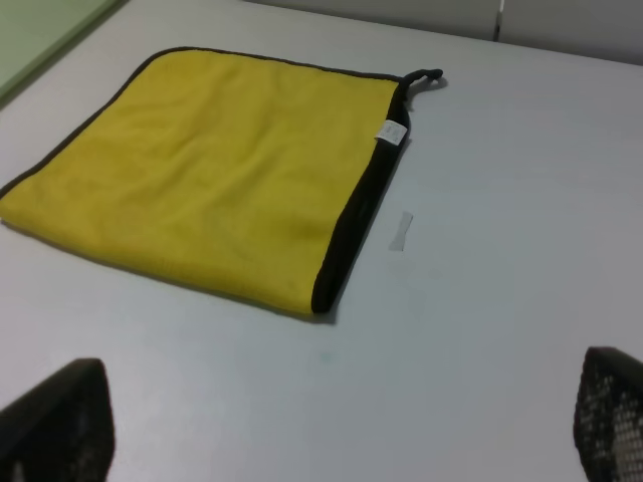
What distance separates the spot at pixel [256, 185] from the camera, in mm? 478mm, roughly.
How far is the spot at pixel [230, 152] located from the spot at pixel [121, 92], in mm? ~144mm
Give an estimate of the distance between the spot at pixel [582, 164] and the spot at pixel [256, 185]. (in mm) I'd say 263mm.
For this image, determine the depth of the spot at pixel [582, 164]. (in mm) I'd say 493mm.
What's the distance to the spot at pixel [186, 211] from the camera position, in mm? That's 461mm.
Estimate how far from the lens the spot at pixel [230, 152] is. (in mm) That's 506mm.
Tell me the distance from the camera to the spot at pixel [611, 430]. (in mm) About 108mm from the camera.
